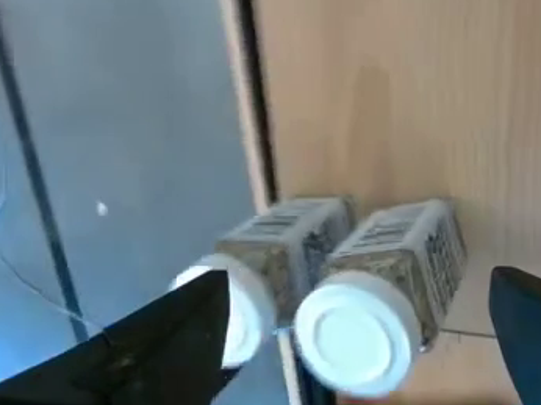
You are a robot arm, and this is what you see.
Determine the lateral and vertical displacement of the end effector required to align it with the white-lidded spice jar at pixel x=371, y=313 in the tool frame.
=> right by 0.3 in and down by 1.5 in
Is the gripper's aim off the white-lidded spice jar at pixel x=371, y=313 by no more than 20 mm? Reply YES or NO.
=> NO
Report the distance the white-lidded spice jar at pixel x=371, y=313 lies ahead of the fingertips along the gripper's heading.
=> 1.9 in
